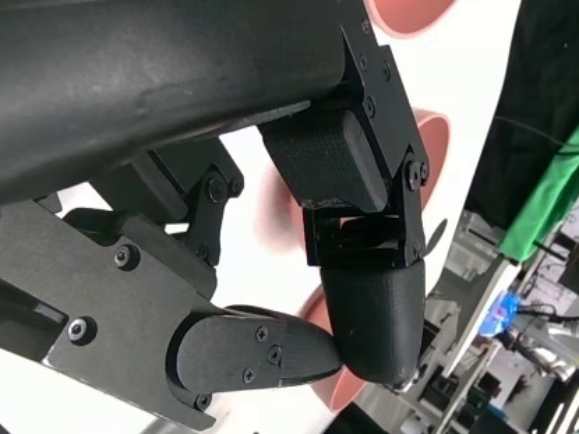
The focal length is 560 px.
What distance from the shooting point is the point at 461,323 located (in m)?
1.506

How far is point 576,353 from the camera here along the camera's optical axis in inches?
104.48

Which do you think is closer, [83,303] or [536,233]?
[83,303]

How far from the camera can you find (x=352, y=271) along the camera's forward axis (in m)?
0.135

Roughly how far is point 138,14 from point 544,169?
1.035 m

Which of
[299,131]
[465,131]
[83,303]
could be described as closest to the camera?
[83,303]

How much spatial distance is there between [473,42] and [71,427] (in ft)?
1.447

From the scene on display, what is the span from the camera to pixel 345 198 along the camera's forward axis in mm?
119

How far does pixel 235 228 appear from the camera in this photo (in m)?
0.299

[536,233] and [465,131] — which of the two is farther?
[536,233]

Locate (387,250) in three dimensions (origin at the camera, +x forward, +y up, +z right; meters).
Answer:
(0.132, -0.008, 0.024)

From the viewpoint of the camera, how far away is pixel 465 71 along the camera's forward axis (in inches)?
20.62

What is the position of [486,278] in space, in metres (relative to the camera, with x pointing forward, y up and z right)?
(1.383, -0.159, 0.509)

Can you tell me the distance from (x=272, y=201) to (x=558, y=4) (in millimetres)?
693

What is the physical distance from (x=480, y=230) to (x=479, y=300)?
0.972ft

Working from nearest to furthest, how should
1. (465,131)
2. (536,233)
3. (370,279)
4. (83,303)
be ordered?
1. (83,303)
2. (370,279)
3. (465,131)
4. (536,233)

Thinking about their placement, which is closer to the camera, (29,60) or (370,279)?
(29,60)

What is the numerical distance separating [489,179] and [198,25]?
1.086 meters

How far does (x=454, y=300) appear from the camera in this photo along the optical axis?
154.8 centimetres

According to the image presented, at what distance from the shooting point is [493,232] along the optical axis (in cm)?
115.6

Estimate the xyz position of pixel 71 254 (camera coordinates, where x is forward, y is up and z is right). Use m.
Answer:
(0.086, -0.006, -0.032)

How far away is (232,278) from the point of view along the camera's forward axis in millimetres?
328

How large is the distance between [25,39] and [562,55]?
92.4 centimetres
